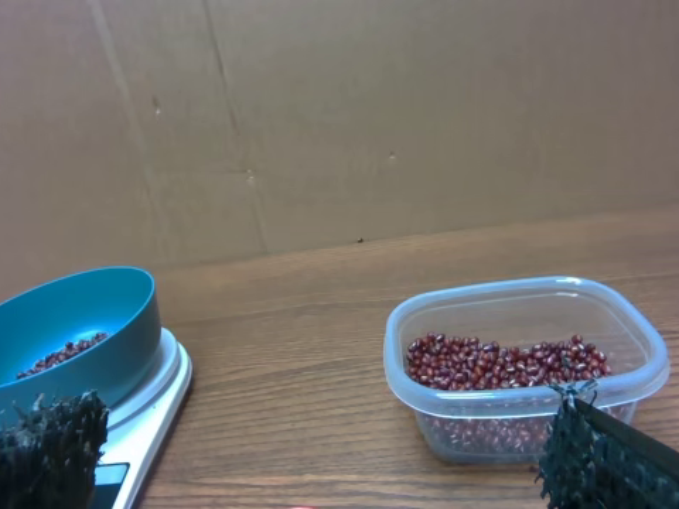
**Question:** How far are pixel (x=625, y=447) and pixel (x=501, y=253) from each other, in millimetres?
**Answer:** 493mm.

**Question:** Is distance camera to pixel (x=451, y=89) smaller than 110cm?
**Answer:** Yes.

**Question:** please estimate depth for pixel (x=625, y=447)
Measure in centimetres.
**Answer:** 7.3cm.

